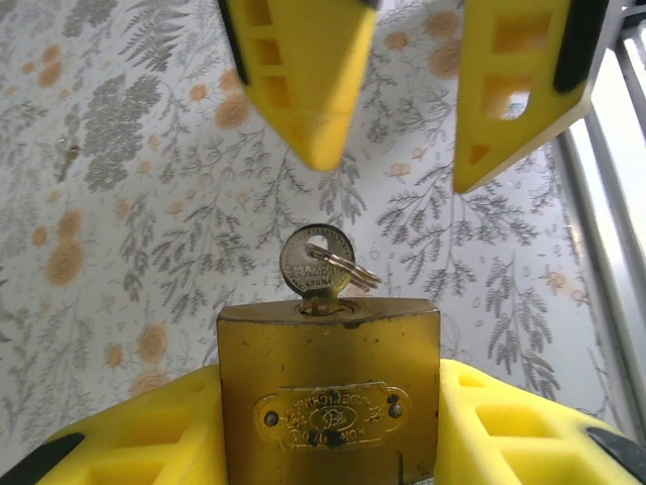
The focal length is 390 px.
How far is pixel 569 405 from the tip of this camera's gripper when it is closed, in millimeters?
192

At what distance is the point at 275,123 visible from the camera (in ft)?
0.427

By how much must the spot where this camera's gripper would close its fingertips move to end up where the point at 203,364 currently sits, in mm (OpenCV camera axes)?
(-95, 57, 202)

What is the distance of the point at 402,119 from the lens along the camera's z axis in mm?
314

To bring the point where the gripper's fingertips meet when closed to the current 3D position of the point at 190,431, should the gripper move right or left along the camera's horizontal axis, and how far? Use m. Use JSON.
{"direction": "left", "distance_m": 0.024}

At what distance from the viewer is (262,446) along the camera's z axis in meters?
0.060

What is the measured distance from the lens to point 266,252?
1.023 ft

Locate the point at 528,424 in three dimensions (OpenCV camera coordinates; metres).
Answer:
(0.035, 0.031, 0.067)

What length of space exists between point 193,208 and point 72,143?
0.206m

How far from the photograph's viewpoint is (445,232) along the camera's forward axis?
27.2 cm

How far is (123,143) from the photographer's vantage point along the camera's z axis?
1.345 ft

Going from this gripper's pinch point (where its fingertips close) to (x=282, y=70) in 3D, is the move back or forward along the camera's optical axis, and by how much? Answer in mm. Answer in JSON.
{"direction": "forward", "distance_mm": 25}

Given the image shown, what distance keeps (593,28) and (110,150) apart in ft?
1.457

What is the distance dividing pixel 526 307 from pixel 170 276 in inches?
10.74

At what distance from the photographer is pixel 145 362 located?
1.026ft

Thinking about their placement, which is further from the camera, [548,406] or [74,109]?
[74,109]

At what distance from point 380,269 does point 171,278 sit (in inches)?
7.03

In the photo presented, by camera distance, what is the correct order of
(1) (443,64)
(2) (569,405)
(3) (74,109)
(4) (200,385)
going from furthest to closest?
(3) (74,109)
(1) (443,64)
(2) (569,405)
(4) (200,385)

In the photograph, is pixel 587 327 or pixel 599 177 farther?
pixel 599 177

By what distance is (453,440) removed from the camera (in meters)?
0.061

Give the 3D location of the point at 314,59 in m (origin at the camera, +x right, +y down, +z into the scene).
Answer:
(-0.004, -0.056, 0.120)

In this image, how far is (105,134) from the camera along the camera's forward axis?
1.394 feet

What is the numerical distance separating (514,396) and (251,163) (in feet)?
1.015

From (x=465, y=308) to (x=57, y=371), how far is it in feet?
1.121

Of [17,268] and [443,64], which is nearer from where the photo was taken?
[443,64]

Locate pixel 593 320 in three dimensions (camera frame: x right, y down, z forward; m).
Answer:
(0.156, 0.045, 0.228)

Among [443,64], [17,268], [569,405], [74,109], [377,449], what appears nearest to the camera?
[377,449]
